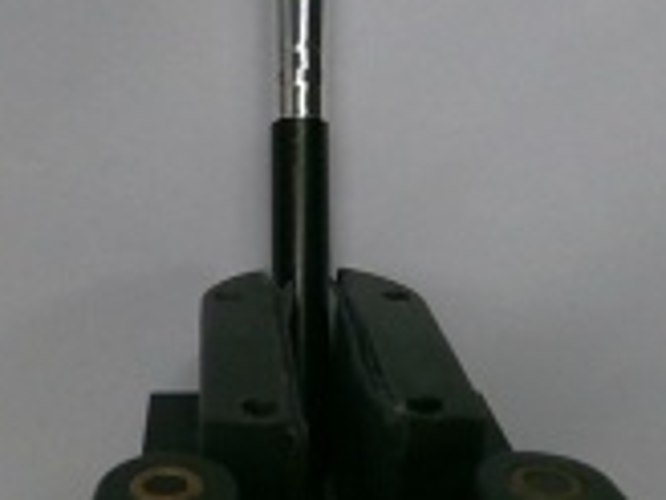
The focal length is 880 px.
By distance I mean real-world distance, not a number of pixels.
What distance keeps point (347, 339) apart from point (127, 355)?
3.5cm

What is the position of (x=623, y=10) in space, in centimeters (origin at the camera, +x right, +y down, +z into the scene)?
(3.8, -3.1, 12.4)

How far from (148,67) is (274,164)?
2.2 centimetres

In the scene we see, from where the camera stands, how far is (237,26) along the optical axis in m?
0.120

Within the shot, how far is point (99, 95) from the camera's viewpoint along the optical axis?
117mm

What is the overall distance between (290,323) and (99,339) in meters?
0.030

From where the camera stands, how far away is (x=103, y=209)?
114 millimetres

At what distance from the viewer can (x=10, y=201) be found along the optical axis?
0.113m

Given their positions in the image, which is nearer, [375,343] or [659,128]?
[375,343]

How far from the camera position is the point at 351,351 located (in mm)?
86

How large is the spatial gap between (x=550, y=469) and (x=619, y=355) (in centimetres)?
4.5

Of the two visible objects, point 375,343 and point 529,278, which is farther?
point 529,278

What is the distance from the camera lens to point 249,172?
4.56 inches

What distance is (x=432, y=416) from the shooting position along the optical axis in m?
0.075

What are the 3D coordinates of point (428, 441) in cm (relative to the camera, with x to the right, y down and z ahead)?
(0.8, 1.6, 7.5)

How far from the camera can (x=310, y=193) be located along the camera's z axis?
0.363 ft

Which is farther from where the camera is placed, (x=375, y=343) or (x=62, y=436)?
(x=62, y=436)

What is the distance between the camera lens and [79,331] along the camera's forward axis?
11.0 cm

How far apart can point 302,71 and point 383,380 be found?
2.06 inches

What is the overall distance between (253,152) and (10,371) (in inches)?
1.68

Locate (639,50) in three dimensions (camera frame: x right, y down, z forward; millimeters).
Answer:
(40, -26, 123)
